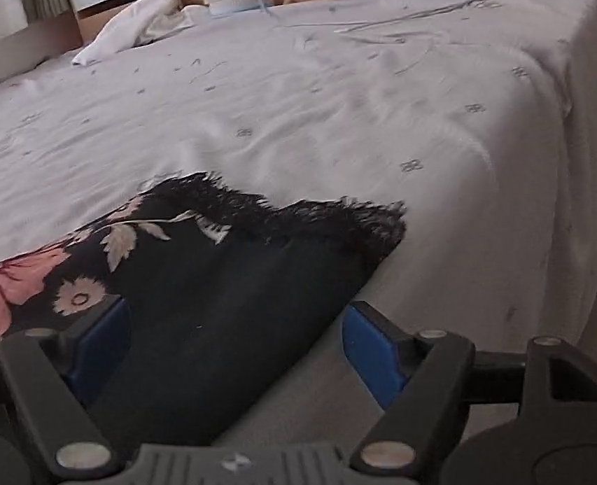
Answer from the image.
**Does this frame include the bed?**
Yep.

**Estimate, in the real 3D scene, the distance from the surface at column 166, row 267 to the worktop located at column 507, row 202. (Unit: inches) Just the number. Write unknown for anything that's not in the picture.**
unknown

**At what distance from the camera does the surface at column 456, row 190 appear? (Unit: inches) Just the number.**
9.2

